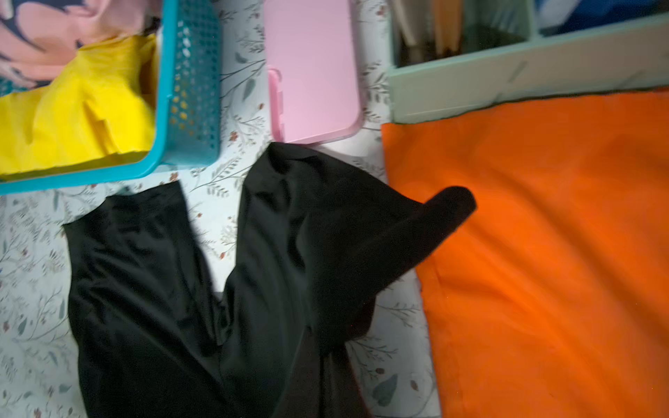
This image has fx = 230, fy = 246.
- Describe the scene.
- A surface with a floral print is seen from above, with black fabric spread across the lower left and a bright orange cloth on the right. A blue basket holding yellow and pink patterned fabric sits at the top left, next to a flat pink item. A pale green container with several items in it is at the top right, and a dark gripper reaches in from the bottom.
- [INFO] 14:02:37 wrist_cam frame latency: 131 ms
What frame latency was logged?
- The logged frame latency was 131 ms.
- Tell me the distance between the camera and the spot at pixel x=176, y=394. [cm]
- It's about 29.1 centimeters away.
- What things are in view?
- There is a blue basket of fabrics, a flat pink object, a pale green container, black fabric, an orange cloth and part of a dark gripper.
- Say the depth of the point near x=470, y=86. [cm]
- It's about 16.9 centimeters away.
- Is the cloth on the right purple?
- No, it's orange.
